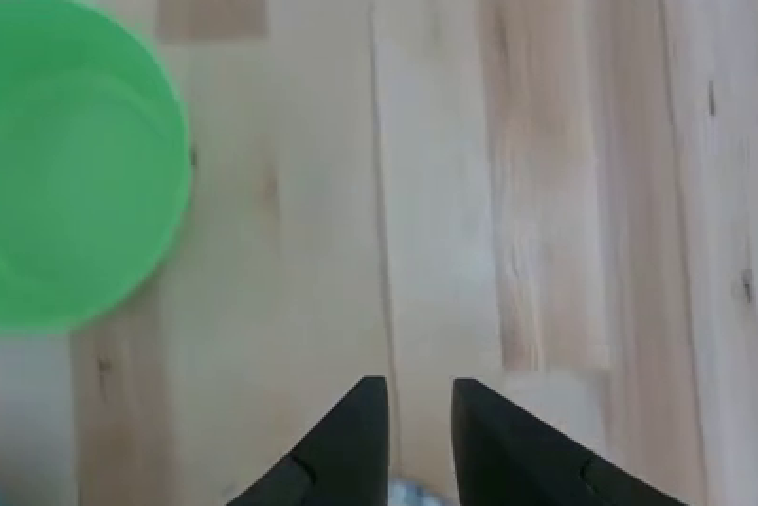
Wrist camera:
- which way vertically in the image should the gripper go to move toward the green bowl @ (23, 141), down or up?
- Up
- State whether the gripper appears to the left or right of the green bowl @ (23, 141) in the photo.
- Right
